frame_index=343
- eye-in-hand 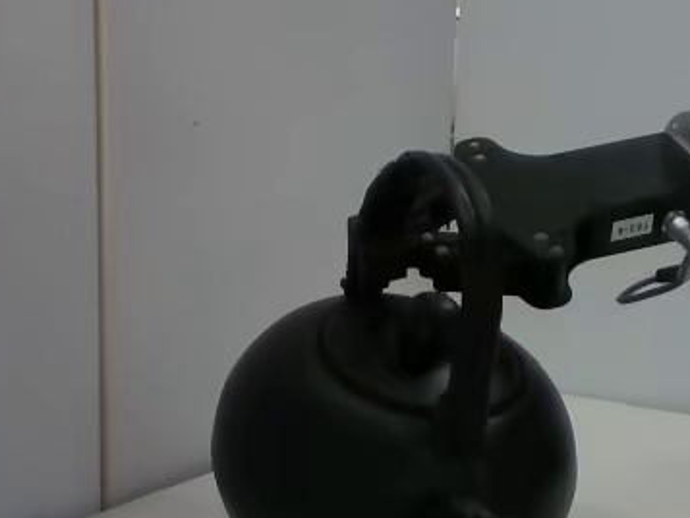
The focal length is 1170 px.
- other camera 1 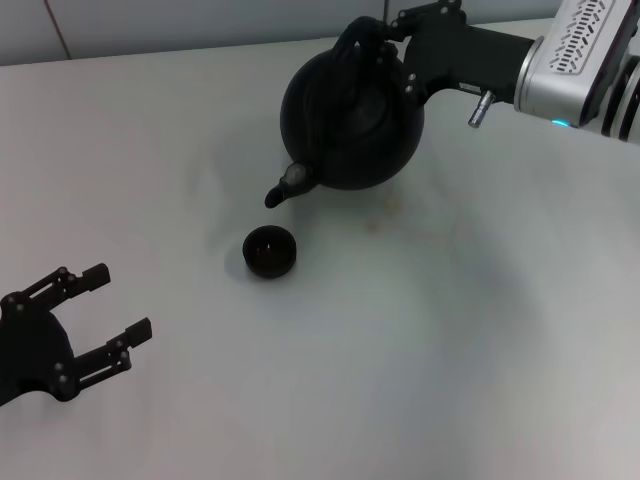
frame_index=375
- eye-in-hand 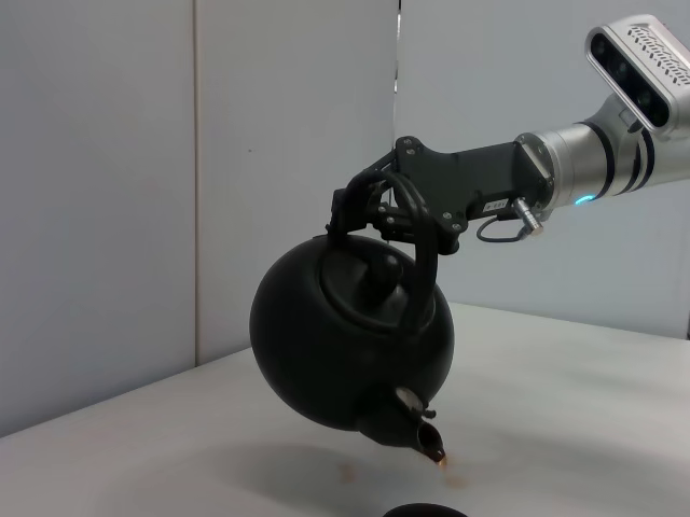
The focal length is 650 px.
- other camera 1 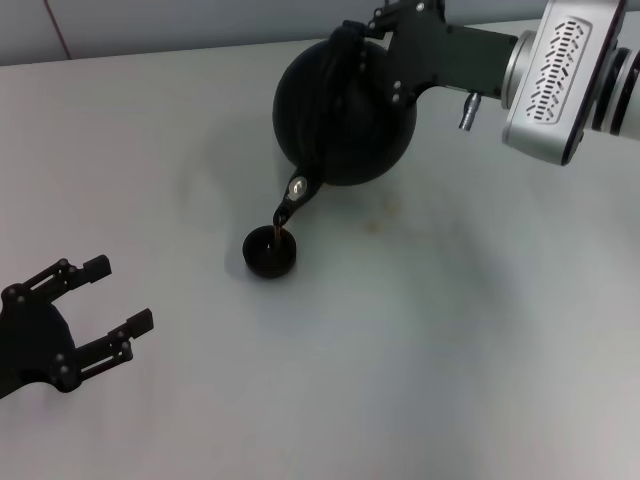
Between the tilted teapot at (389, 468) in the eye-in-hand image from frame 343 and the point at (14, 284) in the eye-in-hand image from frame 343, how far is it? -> The distance is about 28.9 centimetres.
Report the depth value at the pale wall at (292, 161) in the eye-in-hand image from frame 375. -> It's 73.2 centimetres away.
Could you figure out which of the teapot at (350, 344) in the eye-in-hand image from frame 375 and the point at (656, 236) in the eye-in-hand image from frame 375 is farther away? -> I think the point at (656, 236) in the eye-in-hand image from frame 375.
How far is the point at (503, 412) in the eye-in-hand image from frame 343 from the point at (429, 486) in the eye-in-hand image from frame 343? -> That's roughly 3.6 centimetres.
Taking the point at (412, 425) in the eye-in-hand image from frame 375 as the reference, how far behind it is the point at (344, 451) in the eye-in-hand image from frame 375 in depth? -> Looks like 14.7 centimetres.
